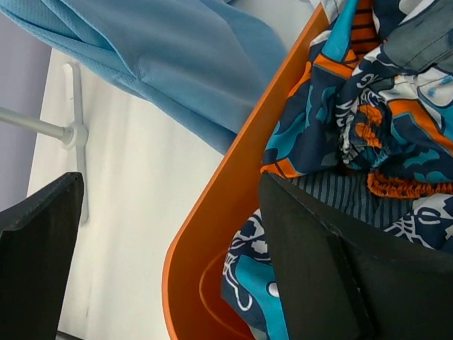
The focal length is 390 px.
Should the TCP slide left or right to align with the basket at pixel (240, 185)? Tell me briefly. Right.
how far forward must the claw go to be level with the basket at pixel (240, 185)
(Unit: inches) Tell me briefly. 3.9 inches in the pointing direction.
